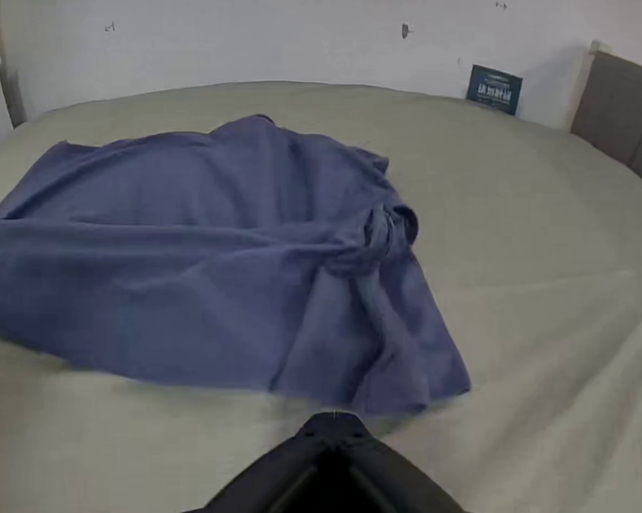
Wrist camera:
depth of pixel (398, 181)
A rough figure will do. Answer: approximately 0.35m
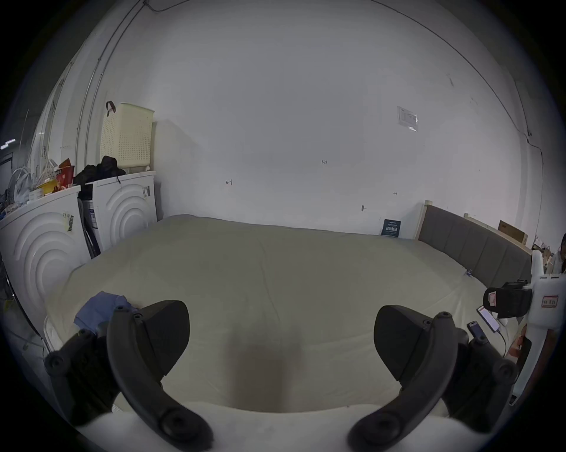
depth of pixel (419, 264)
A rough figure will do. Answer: approximately 0.70m
